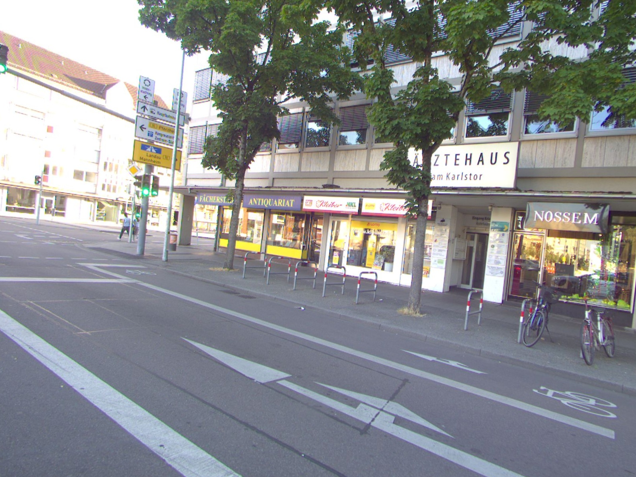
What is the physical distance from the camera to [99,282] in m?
9.09

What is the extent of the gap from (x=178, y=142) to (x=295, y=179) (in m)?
5.13

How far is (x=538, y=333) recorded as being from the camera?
23.6 ft

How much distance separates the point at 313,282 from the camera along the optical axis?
12928mm

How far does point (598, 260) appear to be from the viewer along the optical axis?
11247 mm

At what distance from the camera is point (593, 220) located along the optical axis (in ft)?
30.4

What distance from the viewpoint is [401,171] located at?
29.6ft

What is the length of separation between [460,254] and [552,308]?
21.3 feet

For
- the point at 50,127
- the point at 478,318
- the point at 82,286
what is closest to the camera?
the point at 82,286

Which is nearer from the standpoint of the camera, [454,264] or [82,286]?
[82,286]

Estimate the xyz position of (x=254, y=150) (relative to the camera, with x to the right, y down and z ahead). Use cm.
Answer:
(-223, -297, 1405)

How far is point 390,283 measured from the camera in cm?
1451

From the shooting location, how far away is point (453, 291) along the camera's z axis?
44.4 ft

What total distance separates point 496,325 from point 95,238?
73.0 feet

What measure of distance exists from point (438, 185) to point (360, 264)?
7.46 m

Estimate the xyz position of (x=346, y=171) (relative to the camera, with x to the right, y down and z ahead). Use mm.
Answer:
(1194, -2646, 16098)

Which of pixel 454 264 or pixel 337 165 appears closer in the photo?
pixel 454 264

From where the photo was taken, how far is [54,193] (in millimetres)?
53129

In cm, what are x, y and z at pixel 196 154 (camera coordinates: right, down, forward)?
(-705, -470, 2355)

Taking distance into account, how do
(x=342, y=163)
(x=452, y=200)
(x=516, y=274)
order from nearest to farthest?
(x=452, y=200) < (x=516, y=274) < (x=342, y=163)

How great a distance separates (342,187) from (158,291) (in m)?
9.15

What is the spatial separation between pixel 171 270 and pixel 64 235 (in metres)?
13.5

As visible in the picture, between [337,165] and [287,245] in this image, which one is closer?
[337,165]
